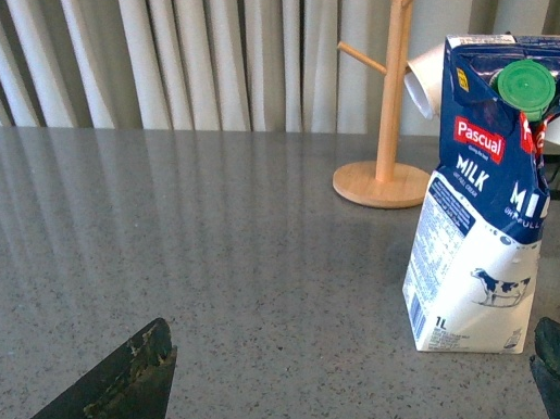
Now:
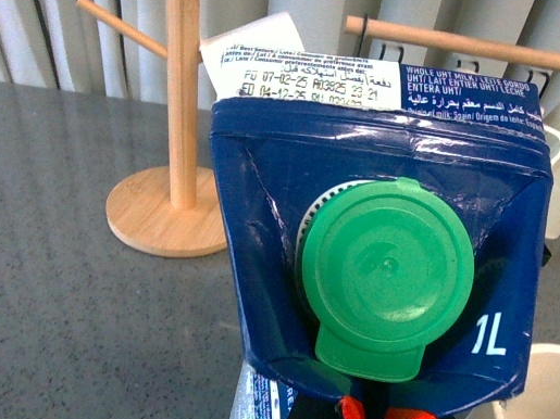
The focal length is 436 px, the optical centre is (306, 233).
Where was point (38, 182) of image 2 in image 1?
[278, 179]
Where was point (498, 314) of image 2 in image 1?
moved
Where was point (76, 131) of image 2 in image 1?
[281, 152]
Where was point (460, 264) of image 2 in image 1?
moved
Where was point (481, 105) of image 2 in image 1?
moved
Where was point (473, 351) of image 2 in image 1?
moved
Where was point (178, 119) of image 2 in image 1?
[390, 114]
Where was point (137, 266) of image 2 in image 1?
[370, 213]
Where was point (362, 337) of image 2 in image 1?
moved
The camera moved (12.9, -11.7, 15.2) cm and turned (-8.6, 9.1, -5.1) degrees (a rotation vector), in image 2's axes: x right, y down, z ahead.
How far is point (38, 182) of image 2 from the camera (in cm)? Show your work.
Match in image 1: (278, 179)
Lens distortion: small
Corrected for the turn = (278, 179) rotated by (8.6, -9.1, 5.1) degrees = (213, 103)
Disparity in x = 213 - 38 = 175 px
Pixels from centre = 213 - 306 = -93 px
Depth = (focal length * move right - pixels from centre * move ahead) / disparity = (436 * 12.9 - (-93) * 15.2) / 175 = (5624.4 - (-1413.6)) / 175 = 7038 / 175 = 40.2 cm
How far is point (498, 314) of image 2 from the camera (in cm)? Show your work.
Match in image 1: it moved, so can't triangulate
Depth by eye: about 7.5 cm
